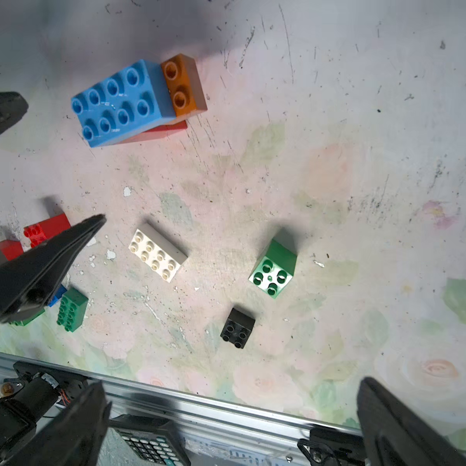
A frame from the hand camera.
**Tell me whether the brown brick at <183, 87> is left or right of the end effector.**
left

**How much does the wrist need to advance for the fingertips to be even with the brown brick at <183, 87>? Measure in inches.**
5.2

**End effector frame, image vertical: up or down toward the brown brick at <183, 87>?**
up

